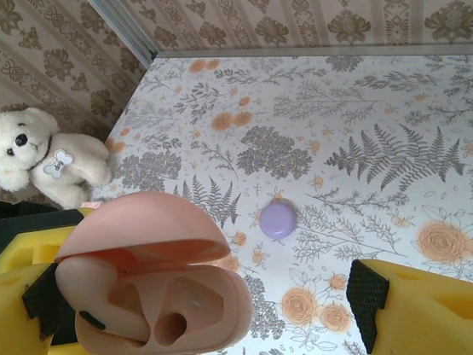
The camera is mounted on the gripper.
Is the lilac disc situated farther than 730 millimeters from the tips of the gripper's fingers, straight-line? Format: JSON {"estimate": false}
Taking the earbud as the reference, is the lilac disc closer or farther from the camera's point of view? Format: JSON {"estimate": "farther"}
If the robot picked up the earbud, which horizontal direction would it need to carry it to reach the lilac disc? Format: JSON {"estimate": "right"}
